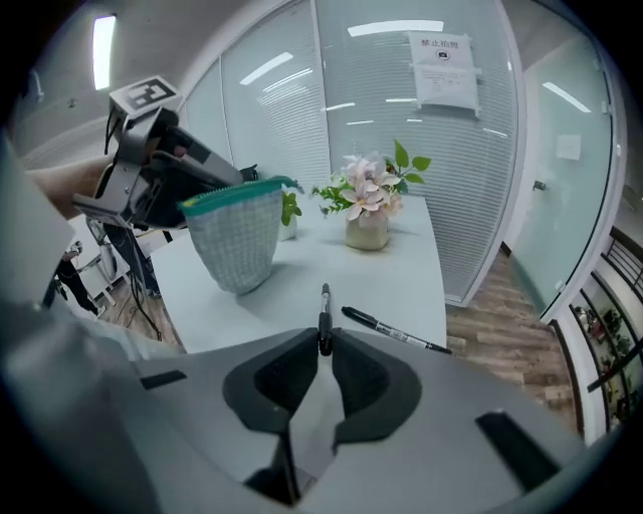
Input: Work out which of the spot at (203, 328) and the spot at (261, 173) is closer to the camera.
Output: spot at (203, 328)
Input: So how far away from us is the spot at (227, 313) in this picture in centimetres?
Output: 20.5
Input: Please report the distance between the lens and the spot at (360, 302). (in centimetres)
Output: 20.9
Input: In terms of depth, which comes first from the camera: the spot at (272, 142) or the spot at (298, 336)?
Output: spot at (298, 336)
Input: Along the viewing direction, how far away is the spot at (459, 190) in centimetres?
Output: 63.3
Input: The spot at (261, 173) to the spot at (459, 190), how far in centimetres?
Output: 146.2
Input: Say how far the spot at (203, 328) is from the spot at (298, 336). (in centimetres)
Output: 20.0
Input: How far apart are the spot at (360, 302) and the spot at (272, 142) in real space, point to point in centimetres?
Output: 131.0
